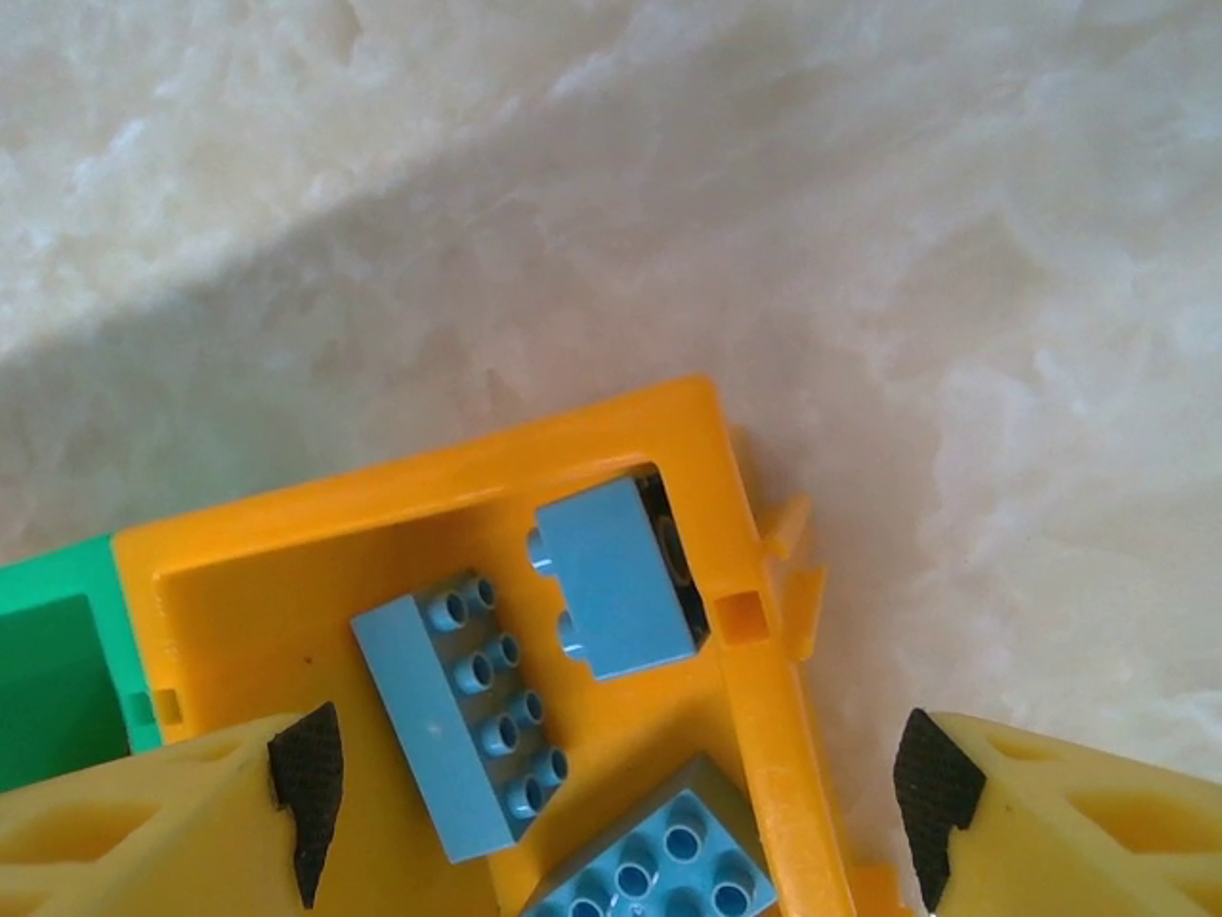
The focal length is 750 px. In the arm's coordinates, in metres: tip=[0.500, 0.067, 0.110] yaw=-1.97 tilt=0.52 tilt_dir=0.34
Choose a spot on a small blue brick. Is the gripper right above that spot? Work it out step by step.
Small blue brick: pixel (634, 619)
Going straight down, the gripper lands at: (682, 670)
Offset right in the picture ≈ -0.008 m
Offset up in the picture ≈ 0.008 m
Picture right, in the arm's axes = (cos(yaw), sin(yaw)) = (cos(-1.97), sin(-1.97)) = (-0.389, -0.921)
Picture up, in the arm's axes = (-sin(yaw), cos(yaw)) = (0.921, -0.389)
Move = offset right × picture right + offset up × picture up = -0.008 × (-0.389, -0.921) + 0.008 × (0.921, -0.389) = (0.010, 0.004) m
Target = tip + move = (0.500, 0.067) + (0.010, 0.004) = (0.510, 0.071) m
Distance to move = √(0.010² + 0.004²) = 0.011 m
Lined up (within 0.02 m)? 0.011 < 0.02, so yes
